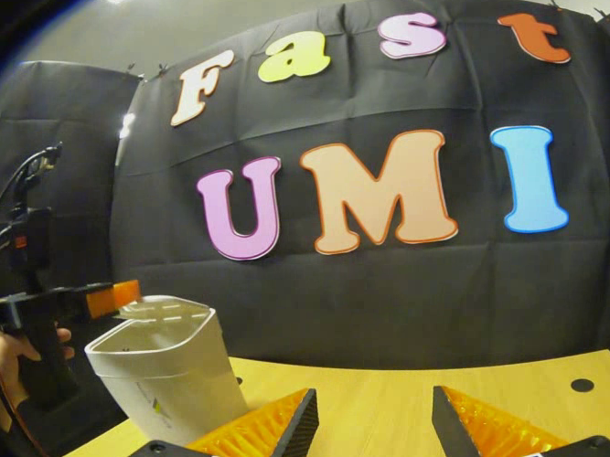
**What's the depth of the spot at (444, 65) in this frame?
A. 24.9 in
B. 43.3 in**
A

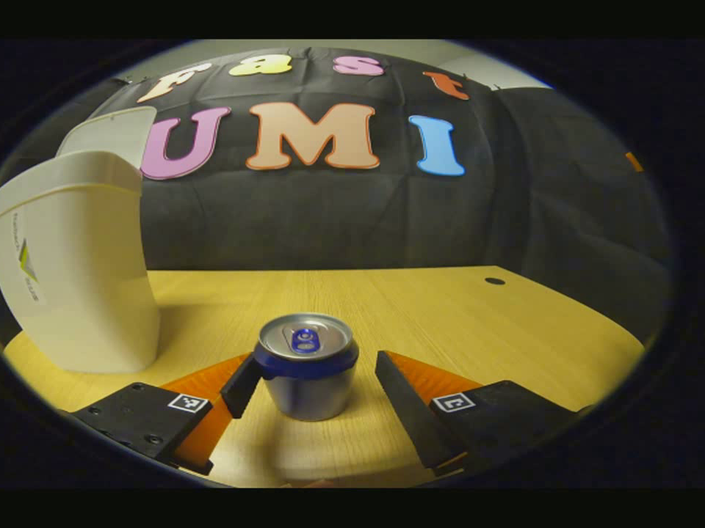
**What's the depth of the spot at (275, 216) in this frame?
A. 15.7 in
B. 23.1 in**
B

